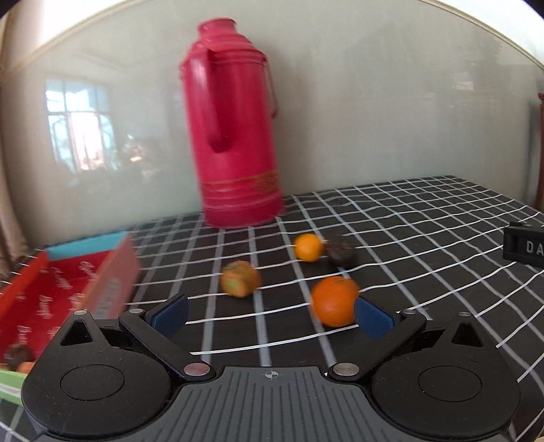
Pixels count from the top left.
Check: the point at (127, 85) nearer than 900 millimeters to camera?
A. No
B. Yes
B
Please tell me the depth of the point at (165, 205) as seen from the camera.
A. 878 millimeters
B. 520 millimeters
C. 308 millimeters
B
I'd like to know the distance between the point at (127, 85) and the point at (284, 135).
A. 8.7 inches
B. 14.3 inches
B
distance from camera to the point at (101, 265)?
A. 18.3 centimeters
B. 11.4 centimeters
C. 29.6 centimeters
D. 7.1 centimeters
C
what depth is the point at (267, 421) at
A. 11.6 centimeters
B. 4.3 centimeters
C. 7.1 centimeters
B
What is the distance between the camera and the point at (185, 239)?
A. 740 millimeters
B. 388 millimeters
B
